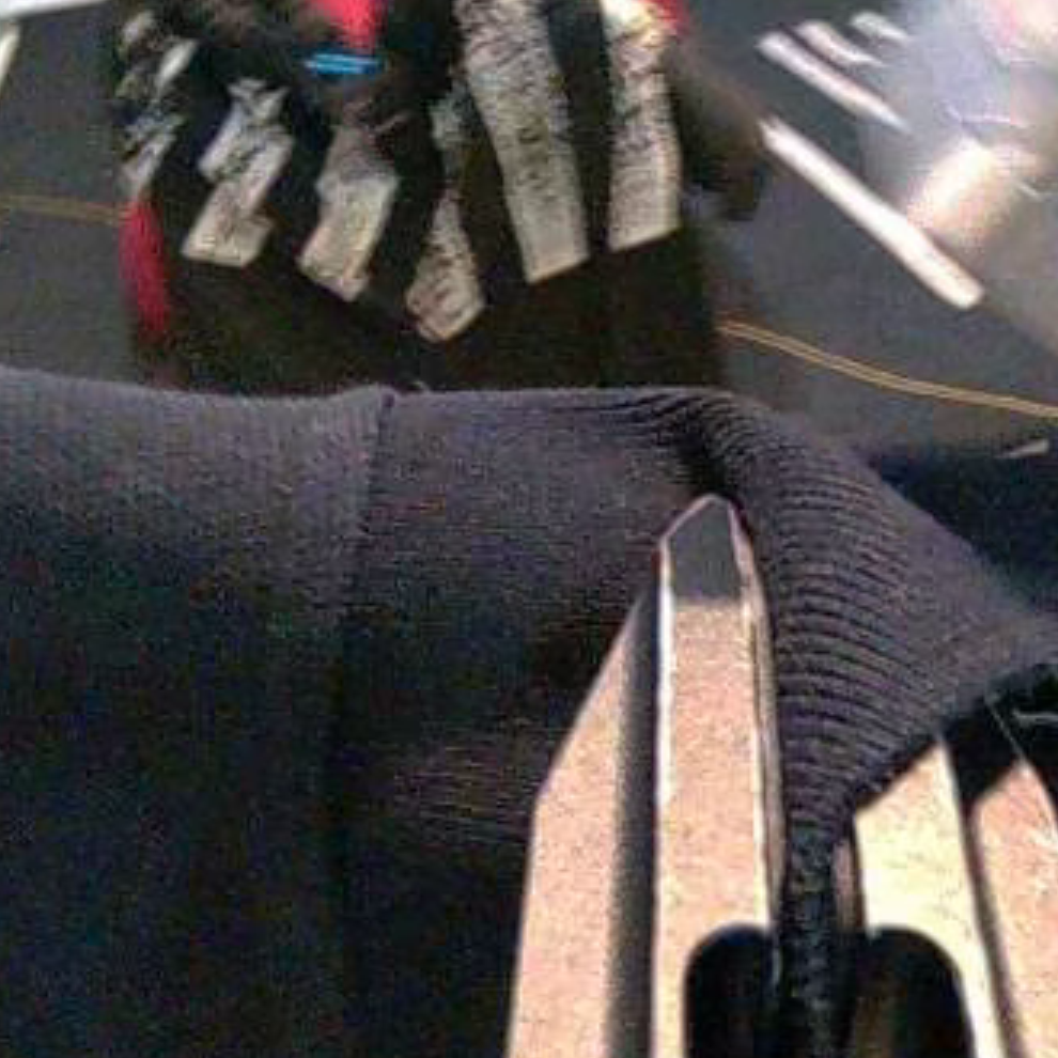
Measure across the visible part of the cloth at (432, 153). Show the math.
Real size ≈ 33.8 cm
Opposite edges: (125, 160), (756, 147)
Size in pixels = √((756 − 125)² + (160 − 147)²) = 631 px
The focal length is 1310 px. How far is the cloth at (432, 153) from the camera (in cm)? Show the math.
Depth = focal length × real size ÷ size in pixels = 1310 × 33.8 ÷ 631 = 70.2 cm
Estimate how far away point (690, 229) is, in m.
0.720
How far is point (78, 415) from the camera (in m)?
0.109
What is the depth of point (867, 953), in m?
0.066
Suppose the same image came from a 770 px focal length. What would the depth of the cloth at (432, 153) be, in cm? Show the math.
Depth = focal length × real size ÷ size in pixels = 770 × 33.8 ÷ 631 = 41.2 cm
